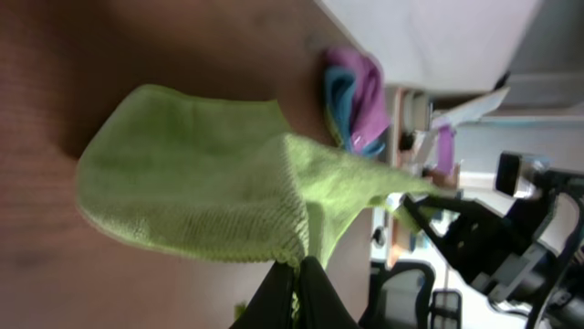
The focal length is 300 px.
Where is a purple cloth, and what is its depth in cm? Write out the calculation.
Pixel: (370, 119)
Opposite edges: (347, 47), (376, 139)
Span in pixels = sqrt((376 - 347)^2 + (139 - 47)^2) = 96 px
Real span ≈ 21.8 cm
Depth = focal length * real span / span in pixels = 300 * 21.8 / 96 = 68.1 cm
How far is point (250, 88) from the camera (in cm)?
37.7
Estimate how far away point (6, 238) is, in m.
0.178
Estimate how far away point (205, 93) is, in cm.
31.2
